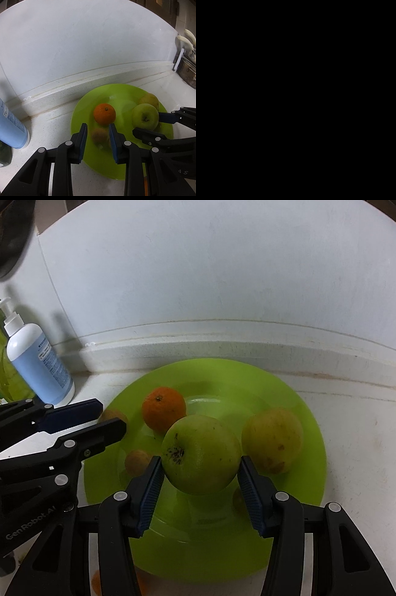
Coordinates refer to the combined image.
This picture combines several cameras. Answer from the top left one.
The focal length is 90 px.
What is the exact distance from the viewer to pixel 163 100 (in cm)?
23.7

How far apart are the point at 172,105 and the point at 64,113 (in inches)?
12.31

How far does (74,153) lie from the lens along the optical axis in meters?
0.067

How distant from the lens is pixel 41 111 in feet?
0.635

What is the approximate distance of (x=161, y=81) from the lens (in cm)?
31.3

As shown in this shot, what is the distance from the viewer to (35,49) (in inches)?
4.64

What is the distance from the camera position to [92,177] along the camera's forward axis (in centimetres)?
11.1

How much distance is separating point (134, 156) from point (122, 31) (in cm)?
23.1

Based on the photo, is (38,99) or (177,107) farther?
(177,107)

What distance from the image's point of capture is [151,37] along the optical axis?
0.213 metres

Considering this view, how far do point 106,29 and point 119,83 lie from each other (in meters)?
0.160

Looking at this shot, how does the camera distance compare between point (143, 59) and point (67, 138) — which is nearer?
point (67, 138)

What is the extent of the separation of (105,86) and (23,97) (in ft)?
0.656

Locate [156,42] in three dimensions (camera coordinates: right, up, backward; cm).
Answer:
(20.5, 20.0, -23.6)

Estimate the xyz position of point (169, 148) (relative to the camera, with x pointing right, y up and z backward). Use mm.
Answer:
(78, -53, -67)

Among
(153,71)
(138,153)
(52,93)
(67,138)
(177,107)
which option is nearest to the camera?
(138,153)

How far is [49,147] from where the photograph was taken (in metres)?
0.142
